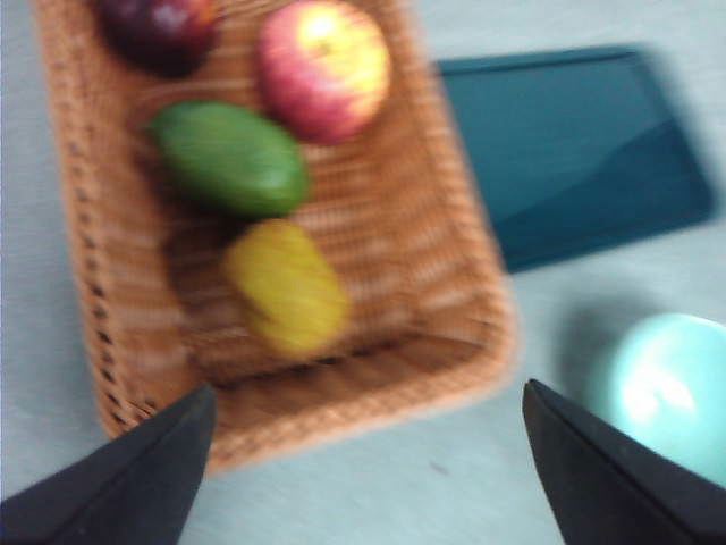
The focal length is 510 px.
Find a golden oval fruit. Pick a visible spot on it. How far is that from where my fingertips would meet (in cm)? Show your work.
Where the fingertips would meet: at (375, 397), depth: about 12.3 cm
Golden oval fruit: at (286, 287), depth: about 24.6 cm
Forward = object depth - fingertip depth = 24.6 - 12.3 = 12.3 cm
Right of the fingertips: about -4.2 cm
Down from the fingertips: about -2.3 cm
Straight-line distance = sqrt(forward^2 + right^2 + down^2) = sqrt(12.3^2 + (-4.2)^2 + (-2.3)^2) = 13.2 cm
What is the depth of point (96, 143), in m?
0.249
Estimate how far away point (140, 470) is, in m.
0.089
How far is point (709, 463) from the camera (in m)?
0.339
